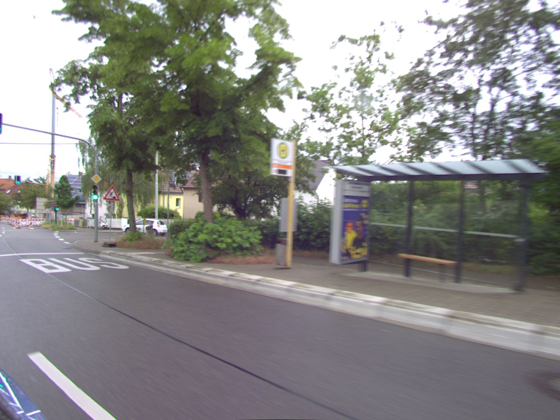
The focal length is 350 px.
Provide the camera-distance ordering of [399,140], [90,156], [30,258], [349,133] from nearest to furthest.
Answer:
1. [30,258]
2. [349,133]
3. [399,140]
4. [90,156]

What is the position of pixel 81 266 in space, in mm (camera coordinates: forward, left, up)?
(10765, 6107, -1677)

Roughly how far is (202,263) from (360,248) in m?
4.84

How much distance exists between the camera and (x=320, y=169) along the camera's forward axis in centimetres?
1760

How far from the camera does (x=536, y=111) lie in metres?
9.92

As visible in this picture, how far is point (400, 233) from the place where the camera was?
11.3m

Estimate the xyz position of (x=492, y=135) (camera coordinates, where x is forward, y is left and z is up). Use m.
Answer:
(10.44, -6.38, 2.17)

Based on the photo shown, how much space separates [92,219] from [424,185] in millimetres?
41817

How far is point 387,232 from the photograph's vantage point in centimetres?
1161

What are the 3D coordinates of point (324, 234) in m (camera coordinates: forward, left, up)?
(13.39, -1.72, -0.91)

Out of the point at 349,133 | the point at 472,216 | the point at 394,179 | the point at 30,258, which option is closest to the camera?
the point at 394,179

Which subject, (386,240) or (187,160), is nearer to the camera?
(386,240)

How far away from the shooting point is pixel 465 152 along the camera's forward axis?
10.1m

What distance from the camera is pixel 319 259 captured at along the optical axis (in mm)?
12328

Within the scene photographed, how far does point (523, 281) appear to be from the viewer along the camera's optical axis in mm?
7806

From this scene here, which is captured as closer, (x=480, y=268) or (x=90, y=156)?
(x=480, y=268)

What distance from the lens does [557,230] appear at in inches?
334

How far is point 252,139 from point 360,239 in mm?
6013

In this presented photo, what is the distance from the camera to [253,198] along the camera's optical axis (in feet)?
74.1

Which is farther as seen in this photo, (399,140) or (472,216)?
(399,140)

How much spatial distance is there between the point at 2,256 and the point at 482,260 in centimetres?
1704

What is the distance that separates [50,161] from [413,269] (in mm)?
65267

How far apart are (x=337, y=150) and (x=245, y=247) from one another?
254 inches
